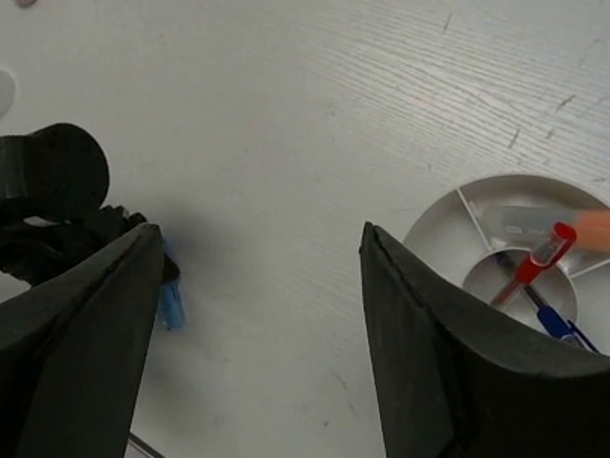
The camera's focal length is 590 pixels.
In which lateral direction, left or right, does the round white divided bowl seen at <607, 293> sit relative to the gripper?
a) left b) right
b
Looking down the gripper's axis, how far ahead of the tips is the round white divided bowl?
a) 48 mm b) 211 mm c) 101 mm d) 23 mm
c
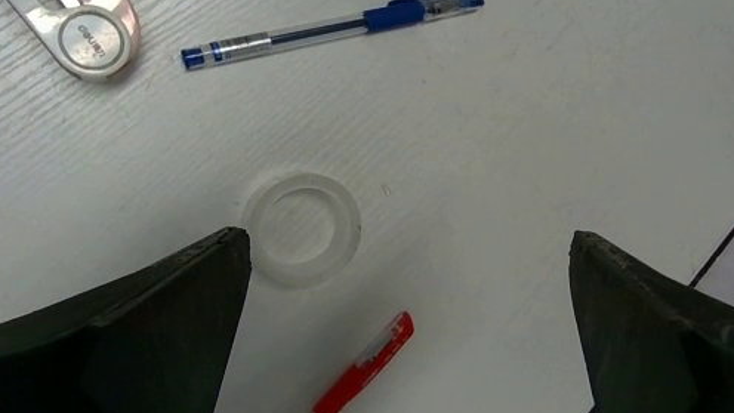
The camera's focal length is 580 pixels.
In which lateral direction, left or right, does the blue pen seen at <453, 2> sit relative to the gripper?
a) left b) right
b
Looking down the gripper's axis, how far ahead of the tips is the blue pen seen at <453, 2>?
a) 323 mm b) 174 mm c) 93 mm d) 600 mm
b
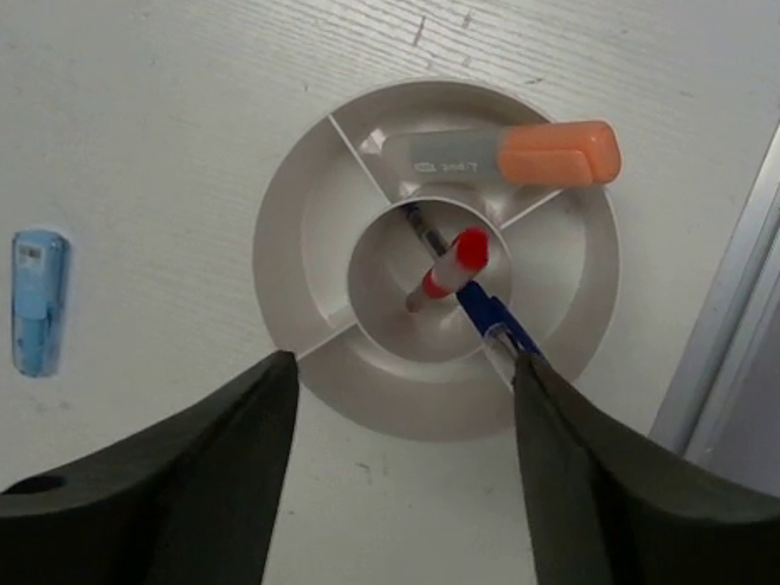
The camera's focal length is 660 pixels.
In which lateral direction, left or right, does the white divided bowl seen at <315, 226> sit relative to the gripper?
a) left b) right
a
Looking down the gripper's axis, how far ahead of the tips is the white divided bowl?
a) 158 mm b) 78 mm
a
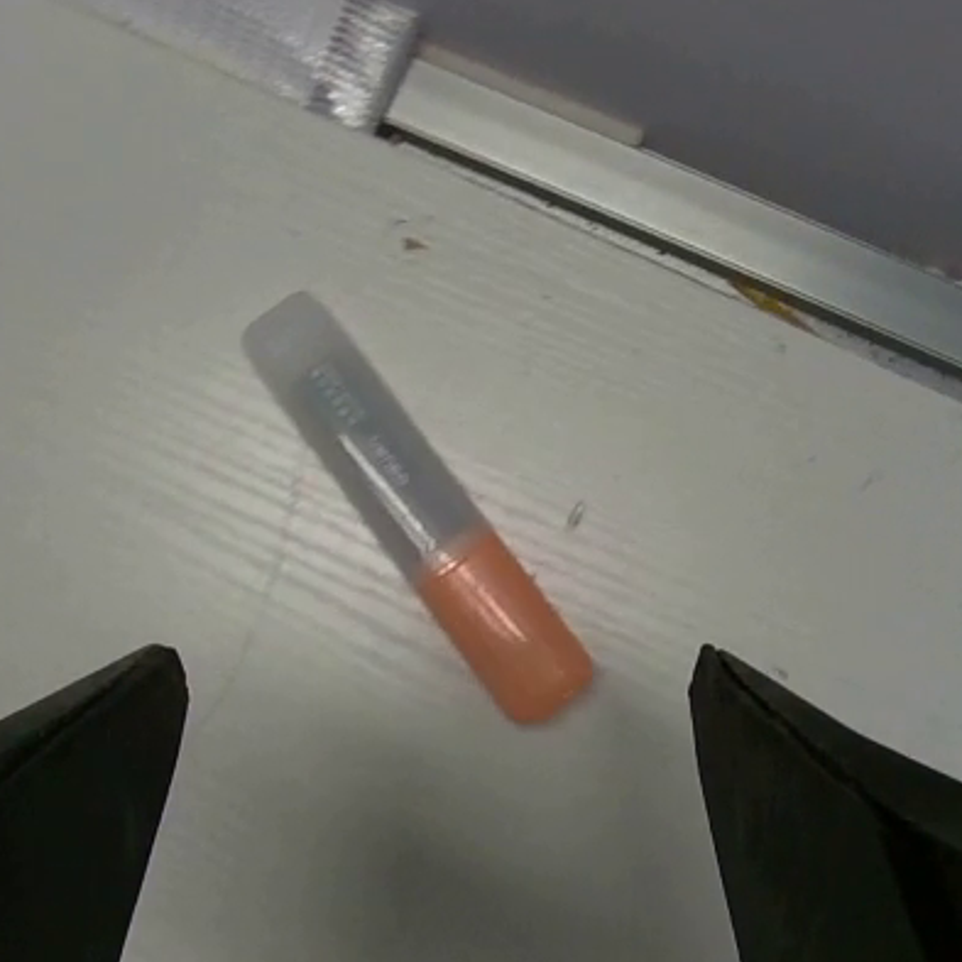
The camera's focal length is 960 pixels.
Looking down the gripper's axis, how far ahead of the tips is the orange-capped white marker?
a) 80 mm b) 37 mm c) 17 mm d) 171 mm
a
